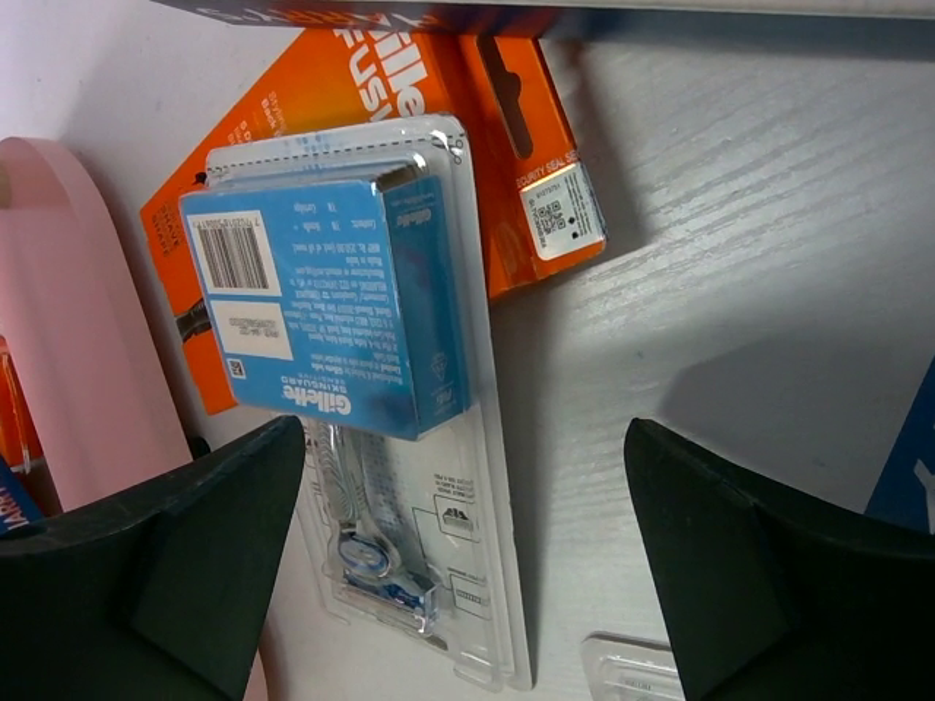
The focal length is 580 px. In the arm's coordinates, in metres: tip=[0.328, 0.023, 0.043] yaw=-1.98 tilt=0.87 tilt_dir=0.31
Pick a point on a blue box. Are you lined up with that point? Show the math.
Blue box: pixel (326, 276)
Where the gripper would land if it went straight down: (490, 403)
Gap right in the picture ≈ -0.033 m
Gap up in the picture ≈ 0.036 m
Picture right, in the arm's axes = (cos(yaw), sin(yaw)) = (cos(-1.98), sin(-1.98)) = (-0.398, -0.917)
Picture up, in the arm's axes = (-sin(yaw), cos(yaw)) = (0.917, -0.398)
Move = gap right × picture right + gap up × picture up = -0.033 × (-0.398, -0.917) + 0.036 × (0.917, -0.398) = (0.046, 0.016) m
New position = tip + move = (0.328, 0.023) + (0.046, 0.016) = (0.374, 0.039) m
Length of the move = √(0.046² + 0.016²) = 0.049 m
Lined up (within 0.02 m)? 0.049 ≥ 0.02, so no
